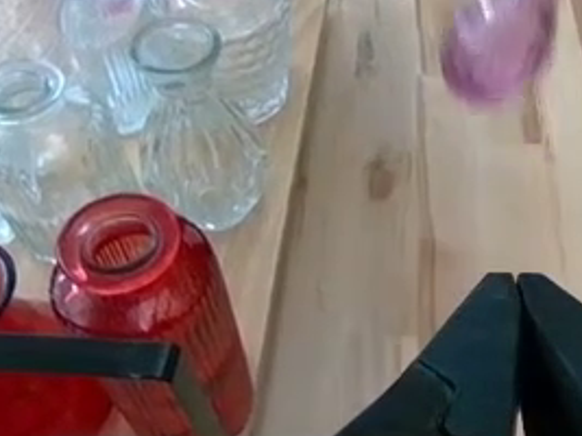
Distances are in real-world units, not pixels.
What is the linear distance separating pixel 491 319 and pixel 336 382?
0.308m

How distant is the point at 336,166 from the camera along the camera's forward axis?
0.469m

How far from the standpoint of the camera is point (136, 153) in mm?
399

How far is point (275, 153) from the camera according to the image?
42.2 cm

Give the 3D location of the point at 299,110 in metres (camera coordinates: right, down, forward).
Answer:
(0.007, -0.066, 0.439)

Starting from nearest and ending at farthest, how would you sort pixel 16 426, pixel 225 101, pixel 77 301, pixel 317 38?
pixel 77 301
pixel 16 426
pixel 225 101
pixel 317 38

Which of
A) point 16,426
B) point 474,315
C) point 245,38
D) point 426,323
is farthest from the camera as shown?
point 426,323

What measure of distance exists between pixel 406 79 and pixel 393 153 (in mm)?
72

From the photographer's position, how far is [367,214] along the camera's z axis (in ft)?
1.458

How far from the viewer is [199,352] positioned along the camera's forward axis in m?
0.255

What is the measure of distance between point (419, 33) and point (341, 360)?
10.88 inches

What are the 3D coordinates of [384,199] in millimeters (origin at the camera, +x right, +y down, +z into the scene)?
(60, -12, 450)

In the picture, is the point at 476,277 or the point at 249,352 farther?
the point at 476,277

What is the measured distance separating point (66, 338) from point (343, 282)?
226mm

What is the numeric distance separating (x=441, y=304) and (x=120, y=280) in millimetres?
223

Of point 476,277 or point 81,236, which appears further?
point 476,277

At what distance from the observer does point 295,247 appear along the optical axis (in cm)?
43.5

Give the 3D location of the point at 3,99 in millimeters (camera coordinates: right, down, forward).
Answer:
(-118, -51, 329)

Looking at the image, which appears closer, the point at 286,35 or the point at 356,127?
the point at 286,35

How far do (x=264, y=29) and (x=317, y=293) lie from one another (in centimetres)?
15.0

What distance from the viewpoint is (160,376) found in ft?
0.668

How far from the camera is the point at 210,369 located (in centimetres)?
26.9

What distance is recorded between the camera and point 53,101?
31.6 cm
